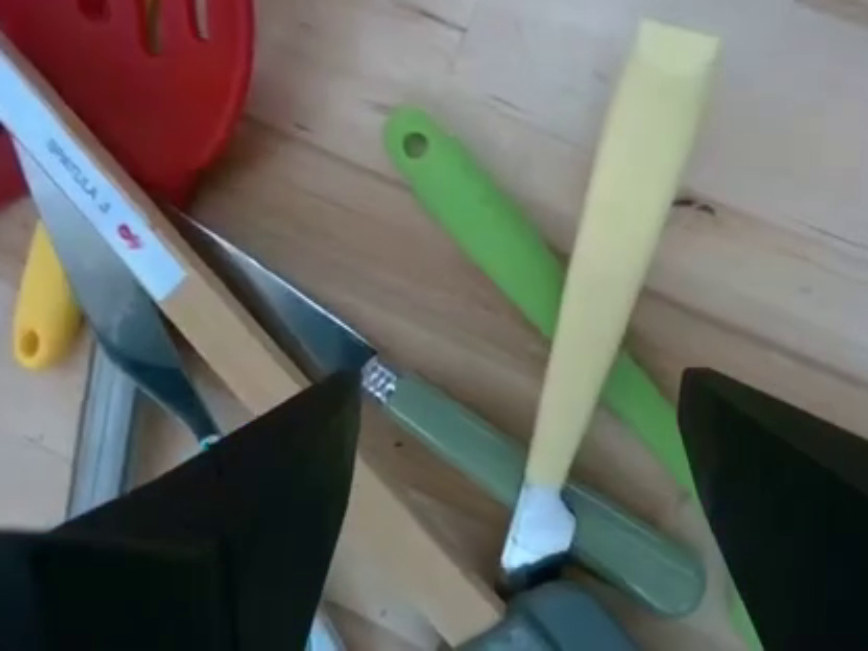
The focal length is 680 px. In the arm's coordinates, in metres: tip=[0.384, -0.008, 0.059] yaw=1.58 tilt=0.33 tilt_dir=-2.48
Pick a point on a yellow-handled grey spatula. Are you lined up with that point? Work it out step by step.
Yellow-handled grey spatula: pixel (616, 255)
Where the gripper would land: (548, 335)
Offset right in the image ≈ 0.015 m
Offset up in the image ≈ 0.020 m
Image right, in the arm's axes = (cos(yaw), sin(yaw)) = (cos(1.58), sin(1.58)) = (-0.009, 1.000)
Image up, in the arm's axes = (-sin(yaw), cos(yaw)) = (-1.000, -0.009)
Move = offset right × image right + offset up × image up = 0.015 × (-0.009, 1.000) + 0.020 × (-1.000, -0.009) = (-0.020, 0.015) m
New position = tip + move = (0.384, -0.008) + (-0.020, 0.015) = (0.364, 0.007) m
Distance to move = √((-0.020)² + 0.015²) = 0.025 m
Lined up (within 0.02 m)? 0.025 ≥ 0.02, so no
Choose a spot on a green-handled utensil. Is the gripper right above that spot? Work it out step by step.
Green-handled utensil: pixel (491, 245)
Where the gripper would land: (548, 335)
Offset right in the image ≈ -0.016 m
Offset up in the image ≈ 0.020 m
Image right, in the arm's axes = (cos(yaw), sin(yaw)) = (cos(1.58), sin(1.58)) = (-0.009, 1.000)
Image up, in the arm's axes = (-sin(yaw), cos(yaw)) = (-1.000, -0.009)
Move = offset right × image right + offset up × image up = -0.016 × (-0.009, 1.000) + 0.020 × (-1.000, -0.009) = (-0.020, -0.016) m
New position = tip + move = (0.384, -0.008) + (-0.020, -0.016) = (0.364, -0.024) m
Distance to move = √((-0.020)² + (-0.016)²) = 0.026 m
Lined up (within 0.02 m)? 0.026 ≥ 0.02, so no
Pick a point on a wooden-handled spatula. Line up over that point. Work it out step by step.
Wooden-handled spatula: pixel (107, 213)
Where the gripper would land: (548, 335)
Offset right in the image ≈ -0.109 m
Offset up in the image ≈ 0.029 m
Image right, in the arm's axes = (cos(yaw), sin(yaw)) = (cos(1.58), sin(1.58)) = (-0.009, 1.000)
Image up, in the arm's axes = (-sin(yaw), cos(yaw)) = (-1.000, -0.009)
Move = offset right × image right + offset up × image up = -0.109 × (-0.009, 1.000) + 0.029 × (-1.000, -0.009) = (-0.028, -0.109) m
New position = tip + move = (0.384, -0.008) + (-0.028, -0.109) = (0.356, -0.117) m
Distance to move = √((-0.028)² + (-0.109)²) = 0.113 m
Lined up before the move (within 0.02 m)? 0.113 ≥ 0.02, so no
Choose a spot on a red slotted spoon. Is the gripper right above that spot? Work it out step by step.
Red slotted spoon: pixel (136, 26)
Where the gripper would land: (548, 335)
Offset right in the image ≈ -0.106 m
Offset up in the image ≈ 0.077 m
Image right, in the arm's axes = (cos(yaw), sin(yaw)) = (cos(1.58), sin(1.58)) = (-0.009, 1.000)
Image up, in the arm's axes = (-sin(yaw), cos(yaw)) = (-1.000, -0.009)
Move = offset right × image right + offset up × image up = -0.106 × (-0.009, 1.000) + 0.077 × (-1.000, -0.009) = (-0.076, -0.107) m
New position = tip + move = (0.384, -0.008) + (-0.076, -0.107) = (0.308, -0.115) m
Distance to move = √((-0.076)² + (-0.107)²) = 0.131 m
Lined up (within 0.02 m)? 0.131 ≥ 0.02, so no
